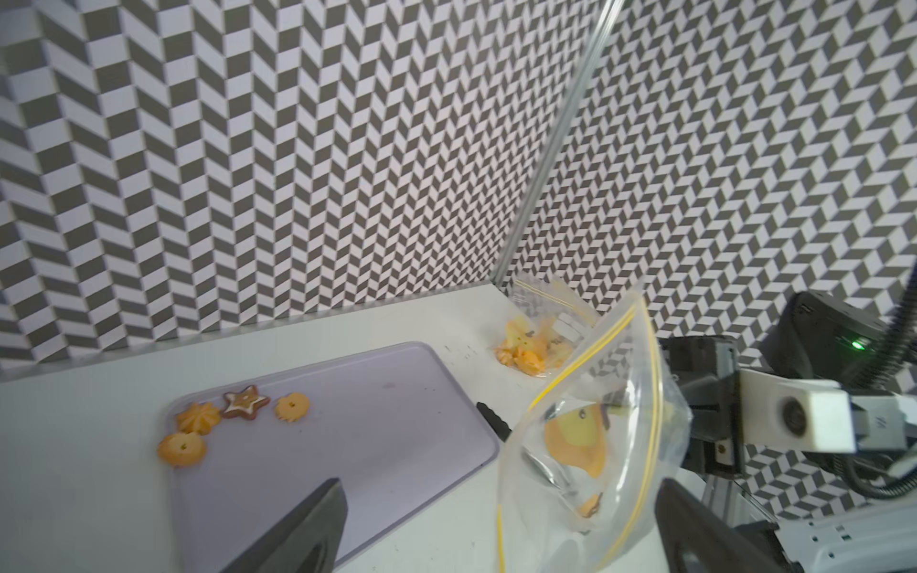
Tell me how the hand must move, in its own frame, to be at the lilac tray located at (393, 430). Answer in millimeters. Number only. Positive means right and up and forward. [-137, -304, 299]
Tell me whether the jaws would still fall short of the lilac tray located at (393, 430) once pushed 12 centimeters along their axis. Yes.
